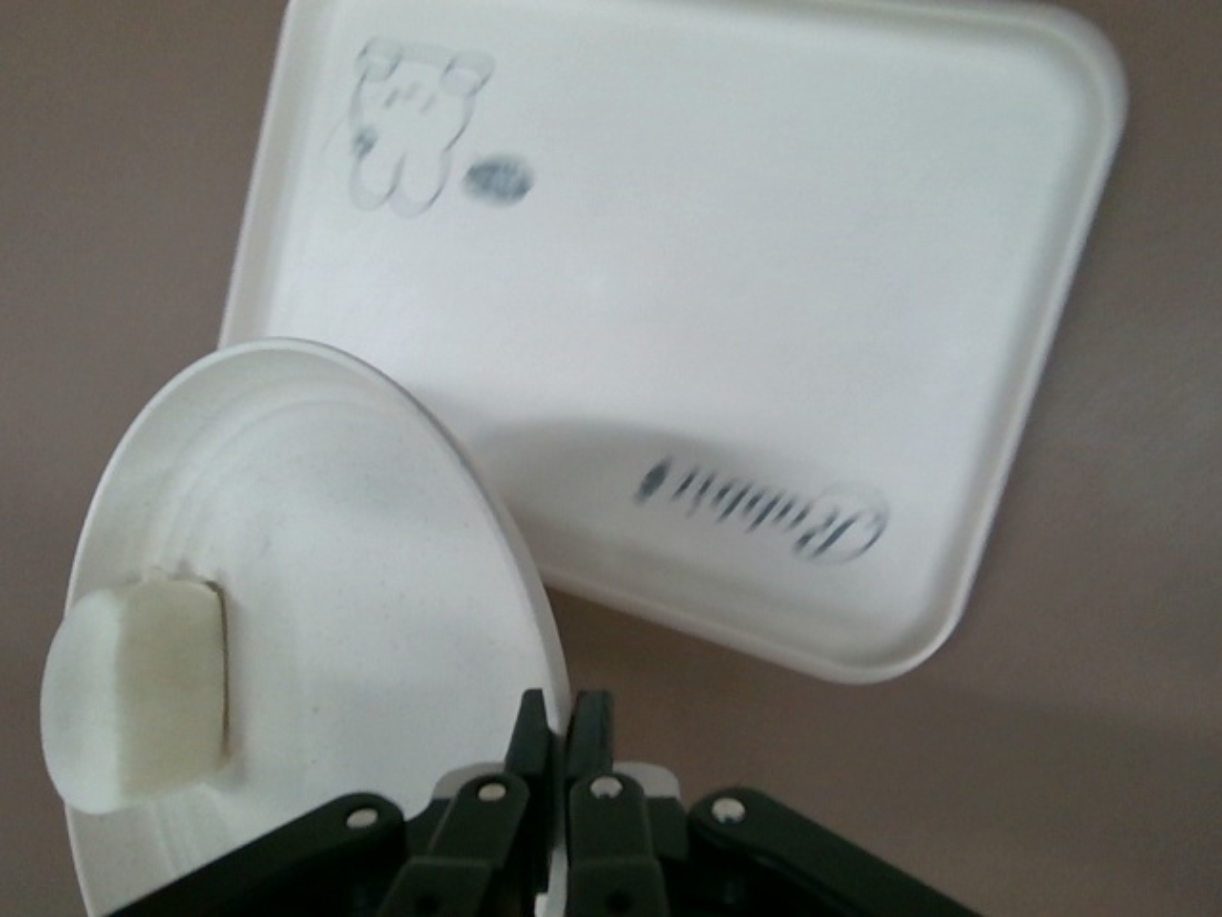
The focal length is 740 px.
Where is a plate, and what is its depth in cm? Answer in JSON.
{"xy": [327, 554], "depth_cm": 22.1}
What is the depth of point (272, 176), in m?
0.312
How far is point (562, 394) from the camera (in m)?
0.278
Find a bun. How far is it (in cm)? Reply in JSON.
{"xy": [138, 688], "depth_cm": 21.8}
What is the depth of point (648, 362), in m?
0.269
